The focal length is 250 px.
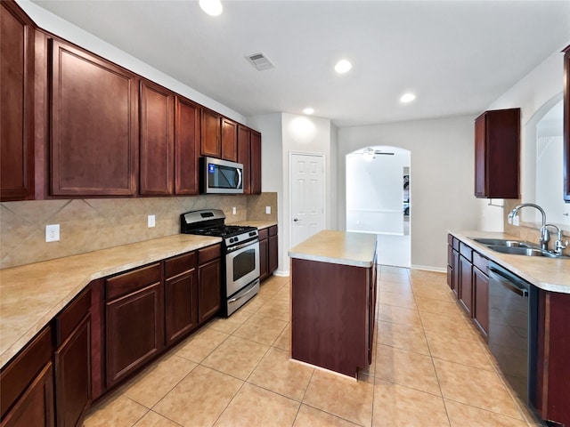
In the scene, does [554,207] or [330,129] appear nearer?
[554,207]

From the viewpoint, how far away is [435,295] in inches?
136

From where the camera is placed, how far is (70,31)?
1995 millimetres

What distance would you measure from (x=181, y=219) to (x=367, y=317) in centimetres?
237

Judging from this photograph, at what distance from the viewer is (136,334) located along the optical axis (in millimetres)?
1846

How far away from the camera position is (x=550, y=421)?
4.77 feet

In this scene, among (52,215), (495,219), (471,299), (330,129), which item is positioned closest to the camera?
(52,215)

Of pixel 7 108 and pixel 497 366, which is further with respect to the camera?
pixel 497 366

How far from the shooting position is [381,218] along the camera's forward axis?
28.8 feet

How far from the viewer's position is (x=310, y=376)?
1.95m

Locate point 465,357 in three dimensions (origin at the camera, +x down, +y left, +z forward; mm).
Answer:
(1261, -1581, 2172)

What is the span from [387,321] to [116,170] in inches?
121

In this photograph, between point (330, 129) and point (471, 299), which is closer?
point (471, 299)

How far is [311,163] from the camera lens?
14.4 ft

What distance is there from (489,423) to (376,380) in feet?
2.21

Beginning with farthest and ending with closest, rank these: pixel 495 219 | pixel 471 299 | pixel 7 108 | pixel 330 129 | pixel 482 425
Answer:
pixel 330 129, pixel 495 219, pixel 471 299, pixel 482 425, pixel 7 108

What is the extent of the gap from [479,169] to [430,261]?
202cm

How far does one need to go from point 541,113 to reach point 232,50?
10.8 ft

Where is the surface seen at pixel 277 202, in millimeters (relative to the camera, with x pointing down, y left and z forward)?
(-189, 129, 4215)

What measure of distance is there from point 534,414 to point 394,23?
292 cm

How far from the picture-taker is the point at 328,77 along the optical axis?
2.91m

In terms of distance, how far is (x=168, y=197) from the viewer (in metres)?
2.90

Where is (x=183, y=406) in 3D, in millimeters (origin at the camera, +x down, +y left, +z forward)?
(1299, 681, 1669)
